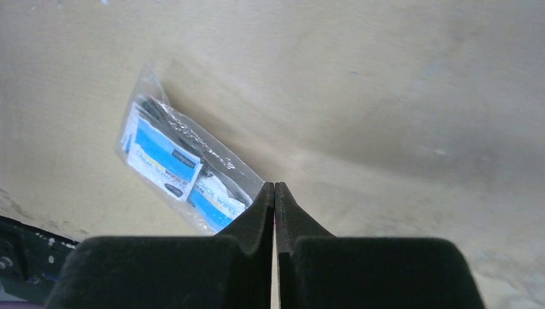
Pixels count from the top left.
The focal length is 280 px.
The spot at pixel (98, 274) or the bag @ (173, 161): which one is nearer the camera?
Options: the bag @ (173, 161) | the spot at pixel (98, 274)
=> the spot at pixel (98, 274)
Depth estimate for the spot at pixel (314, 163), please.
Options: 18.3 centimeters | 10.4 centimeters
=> 18.3 centimeters
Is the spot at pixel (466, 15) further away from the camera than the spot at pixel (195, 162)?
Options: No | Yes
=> No
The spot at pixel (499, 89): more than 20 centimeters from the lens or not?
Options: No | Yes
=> No
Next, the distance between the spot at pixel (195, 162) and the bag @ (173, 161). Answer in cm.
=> 1.4 centimeters
